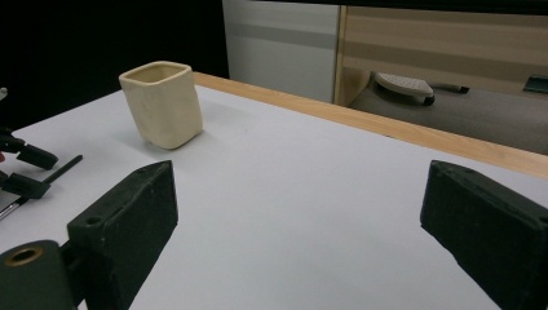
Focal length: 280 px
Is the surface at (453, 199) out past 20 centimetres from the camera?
no
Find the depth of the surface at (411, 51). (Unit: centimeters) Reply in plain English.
The depth at the surface at (411, 51) is 126.9 centimetres.
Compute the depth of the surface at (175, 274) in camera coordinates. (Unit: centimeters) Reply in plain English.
The surface at (175, 274) is at a depth of 25.8 centimetres.
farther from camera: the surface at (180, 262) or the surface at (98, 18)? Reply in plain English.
Between the surface at (180, 262) and the surface at (98, 18), the one lying at greater depth is the surface at (98, 18).
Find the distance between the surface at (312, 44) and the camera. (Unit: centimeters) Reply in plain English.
The surface at (312, 44) sits 147.7 centimetres from the camera.
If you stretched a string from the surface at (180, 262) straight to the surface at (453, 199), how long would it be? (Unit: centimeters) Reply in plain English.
The 3D distance between the surface at (180, 262) and the surface at (453, 199) comes to 25.1 centimetres.
